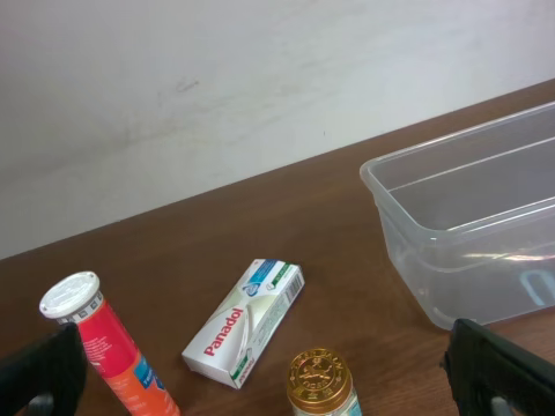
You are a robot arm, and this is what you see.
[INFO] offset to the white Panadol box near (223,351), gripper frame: 3.5cm to the left; 15.4cm down; 13.9cm forward
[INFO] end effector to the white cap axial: 9.0cm
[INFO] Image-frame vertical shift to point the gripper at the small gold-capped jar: down
